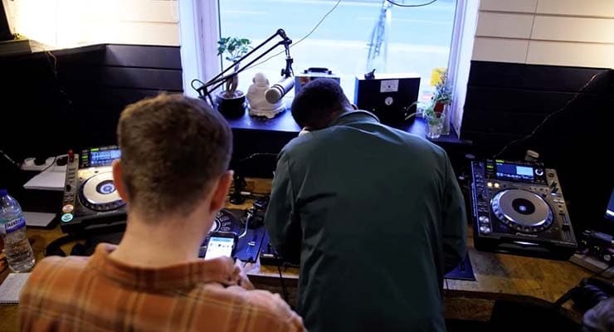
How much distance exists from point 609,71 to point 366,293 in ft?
4.39

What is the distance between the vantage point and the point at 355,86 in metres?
1.99

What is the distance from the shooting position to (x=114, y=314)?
2.20ft

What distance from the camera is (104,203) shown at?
1660 millimetres

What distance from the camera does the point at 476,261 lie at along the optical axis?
1647mm

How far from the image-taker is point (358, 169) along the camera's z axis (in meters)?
1.18

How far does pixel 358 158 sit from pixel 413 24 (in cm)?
116

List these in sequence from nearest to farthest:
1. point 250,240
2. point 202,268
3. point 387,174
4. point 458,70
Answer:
point 202,268 < point 387,174 < point 250,240 < point 458,70

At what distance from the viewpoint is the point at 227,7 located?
215cm

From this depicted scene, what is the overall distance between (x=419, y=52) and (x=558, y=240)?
3.41 ft

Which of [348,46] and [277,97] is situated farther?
[348,46]

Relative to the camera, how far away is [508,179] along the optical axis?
5.77 feet

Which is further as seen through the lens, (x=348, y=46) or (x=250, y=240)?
(x=348, y=46)

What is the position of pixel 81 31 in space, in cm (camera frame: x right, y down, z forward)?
(-93, -55, 186)

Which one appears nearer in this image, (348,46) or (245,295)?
(245,295)

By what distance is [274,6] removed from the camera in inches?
84.4

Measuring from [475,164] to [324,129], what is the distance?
818 mm

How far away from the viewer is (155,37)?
1.88m

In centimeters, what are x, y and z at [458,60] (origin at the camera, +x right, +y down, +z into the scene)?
(68, -48, 204)

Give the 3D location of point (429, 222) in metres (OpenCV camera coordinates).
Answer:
(0.33, 0.15, 1.21)

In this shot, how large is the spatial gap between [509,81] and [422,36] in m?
0.48

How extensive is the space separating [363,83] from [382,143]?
0.77 m

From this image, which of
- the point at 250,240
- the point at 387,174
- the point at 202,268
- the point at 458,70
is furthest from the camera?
the point at 458,70
